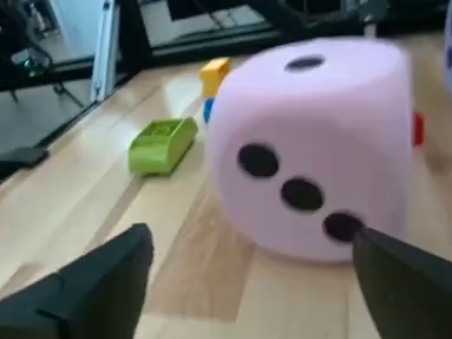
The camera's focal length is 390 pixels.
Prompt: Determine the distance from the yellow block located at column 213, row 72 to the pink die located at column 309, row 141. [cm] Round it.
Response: about 25 centimetres

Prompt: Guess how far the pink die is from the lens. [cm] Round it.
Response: about 14 centimetres

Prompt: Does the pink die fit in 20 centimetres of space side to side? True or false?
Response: true

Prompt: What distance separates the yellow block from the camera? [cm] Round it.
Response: about 37 centimetres

